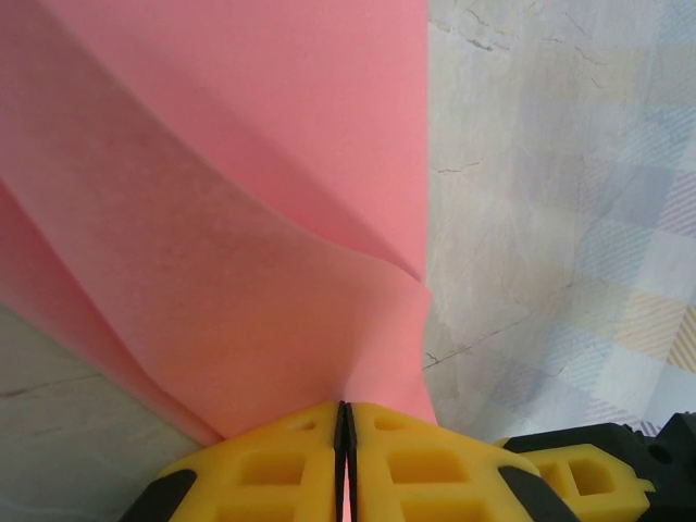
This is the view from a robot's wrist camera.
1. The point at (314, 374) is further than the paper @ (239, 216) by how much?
2.0 centimetres
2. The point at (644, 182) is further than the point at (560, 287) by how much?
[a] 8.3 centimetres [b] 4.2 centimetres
b
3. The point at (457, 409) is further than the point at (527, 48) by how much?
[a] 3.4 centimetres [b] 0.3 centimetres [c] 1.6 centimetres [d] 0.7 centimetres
a
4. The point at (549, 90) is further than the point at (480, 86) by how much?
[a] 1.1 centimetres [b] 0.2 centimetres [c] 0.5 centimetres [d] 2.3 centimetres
d
